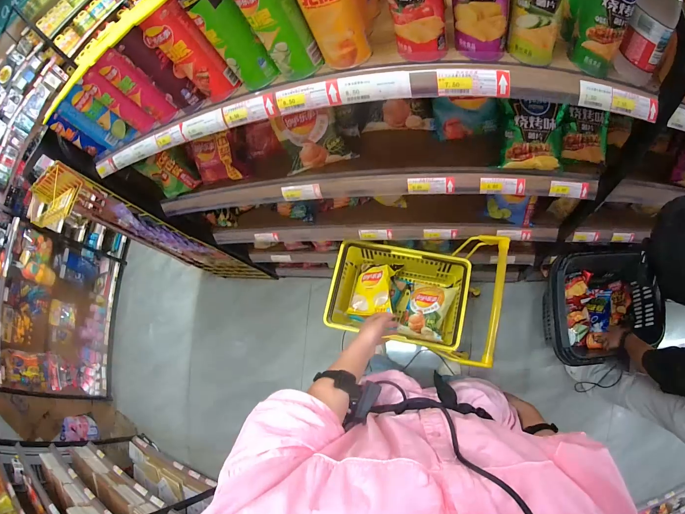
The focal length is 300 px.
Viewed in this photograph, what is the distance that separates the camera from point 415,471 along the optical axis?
8.01 inches

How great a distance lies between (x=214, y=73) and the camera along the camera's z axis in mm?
359

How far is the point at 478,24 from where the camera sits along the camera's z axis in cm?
23.7

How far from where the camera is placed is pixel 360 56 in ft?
1.072

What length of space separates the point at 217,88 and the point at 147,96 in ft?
0.440

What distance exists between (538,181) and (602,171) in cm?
26.2

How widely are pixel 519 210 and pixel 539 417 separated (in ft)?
1.674

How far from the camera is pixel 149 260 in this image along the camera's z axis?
1.998 m

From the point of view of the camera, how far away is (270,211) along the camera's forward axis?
0.982 metres

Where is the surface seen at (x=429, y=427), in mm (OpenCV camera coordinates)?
(104, 213, 322)

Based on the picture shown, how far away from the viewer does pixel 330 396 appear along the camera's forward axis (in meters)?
0.411

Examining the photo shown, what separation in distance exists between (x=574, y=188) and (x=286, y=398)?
65.5 cm

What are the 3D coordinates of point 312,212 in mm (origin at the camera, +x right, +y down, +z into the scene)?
(-92, -138, 929)

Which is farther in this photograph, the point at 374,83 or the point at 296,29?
the point at 374,83

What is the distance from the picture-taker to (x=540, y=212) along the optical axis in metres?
0.712

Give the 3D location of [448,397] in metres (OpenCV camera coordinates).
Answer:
(0.166, 0.226, 0.427)

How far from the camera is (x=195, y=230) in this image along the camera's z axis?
1081mm

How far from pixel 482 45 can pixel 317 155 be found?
0.388 meters

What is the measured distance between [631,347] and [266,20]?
1121mm
